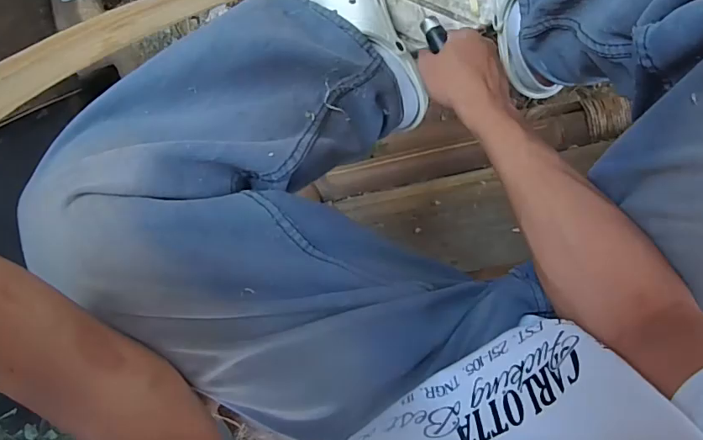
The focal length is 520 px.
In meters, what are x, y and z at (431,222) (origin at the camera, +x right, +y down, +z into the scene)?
(0.140, 0.004, 0.898)

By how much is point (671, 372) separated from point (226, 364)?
0.813 ft

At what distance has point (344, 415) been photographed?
0.341 m

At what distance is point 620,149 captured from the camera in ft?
0.940

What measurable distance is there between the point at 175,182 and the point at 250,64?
0.525 feet

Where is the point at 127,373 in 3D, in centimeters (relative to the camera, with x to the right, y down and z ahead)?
(-11.7, 8.1, 24.5)

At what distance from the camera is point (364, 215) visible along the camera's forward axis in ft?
2.979

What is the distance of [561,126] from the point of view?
30.36 inches

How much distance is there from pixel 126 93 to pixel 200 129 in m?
0.060

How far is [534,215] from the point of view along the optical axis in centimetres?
33.8

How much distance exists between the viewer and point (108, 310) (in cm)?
26.5

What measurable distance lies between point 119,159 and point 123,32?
94mm

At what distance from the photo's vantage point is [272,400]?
0.324 m

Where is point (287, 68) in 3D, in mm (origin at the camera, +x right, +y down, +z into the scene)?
(-58, -133, 443)

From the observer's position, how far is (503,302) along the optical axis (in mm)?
354

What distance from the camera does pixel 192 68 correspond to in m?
0.374
